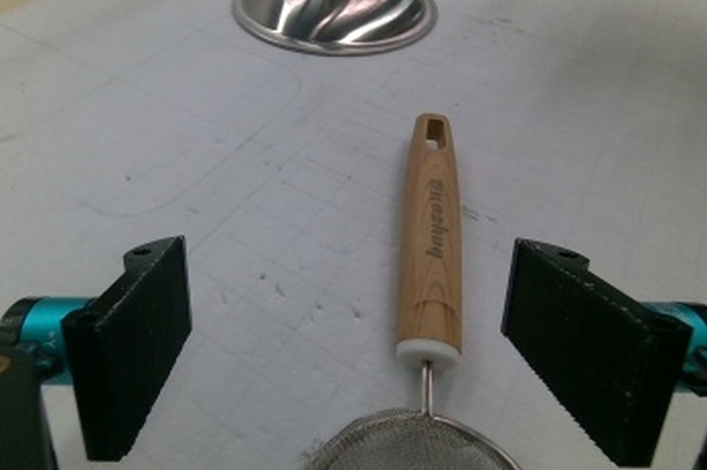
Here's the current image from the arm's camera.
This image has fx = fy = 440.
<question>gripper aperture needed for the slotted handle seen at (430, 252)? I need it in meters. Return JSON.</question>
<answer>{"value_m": 0.021}</answer>
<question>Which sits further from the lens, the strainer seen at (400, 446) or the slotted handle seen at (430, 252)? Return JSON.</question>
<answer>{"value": "slotted handle"}</answer>
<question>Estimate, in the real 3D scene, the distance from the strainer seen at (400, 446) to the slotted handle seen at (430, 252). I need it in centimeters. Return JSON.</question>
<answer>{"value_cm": 6.6}</answer>
